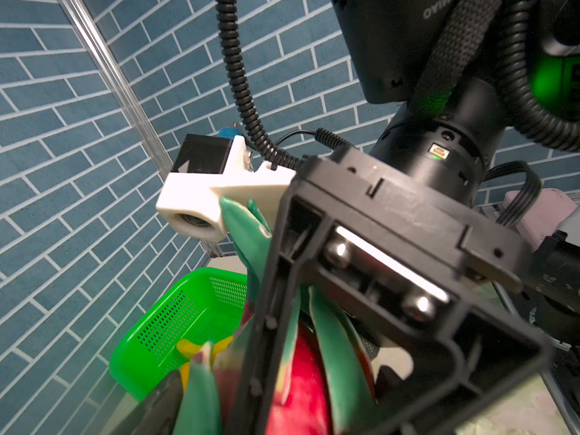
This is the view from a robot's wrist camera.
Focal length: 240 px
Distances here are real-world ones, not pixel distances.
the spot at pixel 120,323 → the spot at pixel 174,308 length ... 12.9 centimeters
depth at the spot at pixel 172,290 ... 54.4 centimeters
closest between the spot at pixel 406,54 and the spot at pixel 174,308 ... The spot at pixel 406,54
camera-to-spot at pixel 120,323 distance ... 52.6 centimeters
